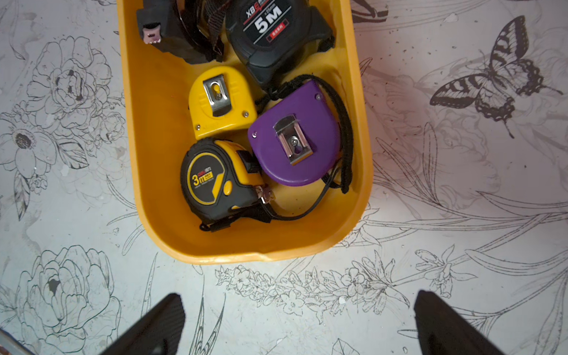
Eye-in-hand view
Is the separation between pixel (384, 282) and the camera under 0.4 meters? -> Yes
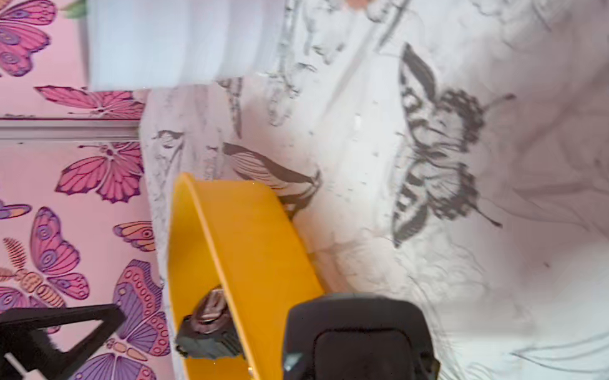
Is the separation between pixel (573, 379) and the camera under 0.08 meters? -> No
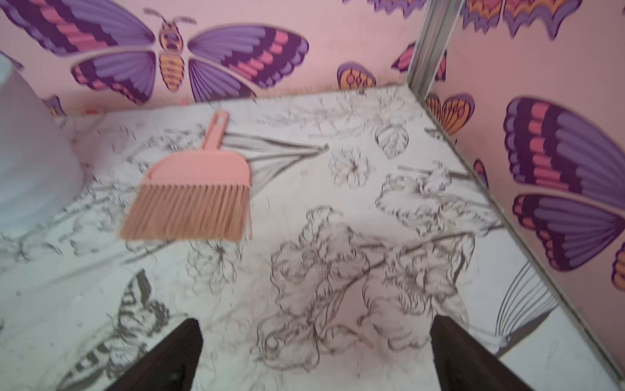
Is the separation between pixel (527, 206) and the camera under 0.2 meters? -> No
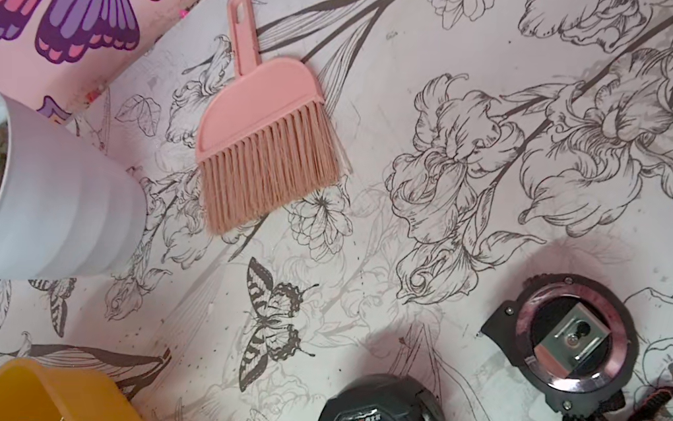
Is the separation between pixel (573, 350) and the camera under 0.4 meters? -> Yes
